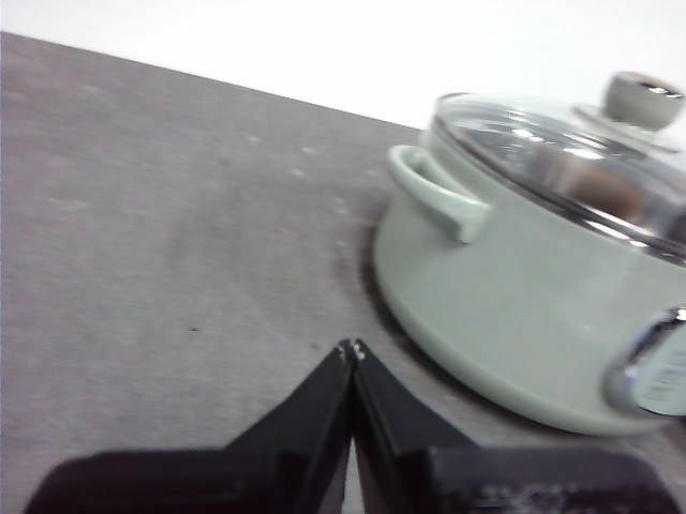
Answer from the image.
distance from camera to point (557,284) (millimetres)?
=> 241 mm
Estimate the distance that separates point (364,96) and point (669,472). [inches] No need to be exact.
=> 25 in
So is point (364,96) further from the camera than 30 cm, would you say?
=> yes
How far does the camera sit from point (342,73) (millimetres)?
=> 751 mm
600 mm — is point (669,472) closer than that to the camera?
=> yes
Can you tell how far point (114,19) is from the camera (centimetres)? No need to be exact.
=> 65 cm
